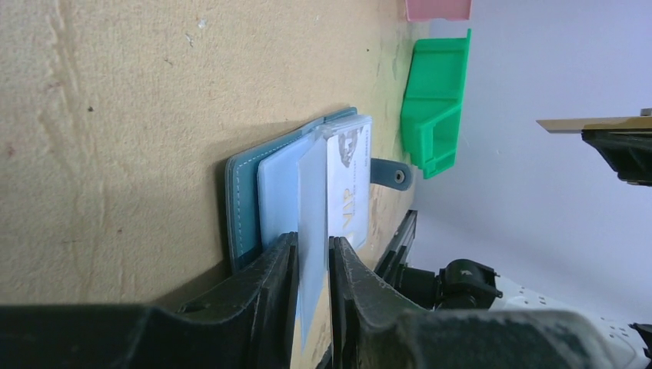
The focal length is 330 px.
Query: How far back from the lens is the spot at pixel column 553, row 244?
Result: 71.6 cm
Query: Do you think the spot at pixel column 149, row 269 or the spot at pixel column 493, row 81 is closer to the camera?
Result: the spot at pixel column 149, row 269
Query: Tell me how far into the scene the spot at pixel column 480, row 35 sits, measured from the camera.
Result: 70.1 cm
Query: Between the spot at pixel column 636, row 220 and the spot at pixel column 31, row 253, which is nearer the lens?
Result: the spot at pixel column 31, row 253
Query: What is the depth value of the spot at pixel column 66, row 33?
Result: 6.8 cm
Query: How long would a straight line from the spot at pixel column 636, row 220 to the spot at pixel column 149, row 269 be?
Result: 87.0 cm
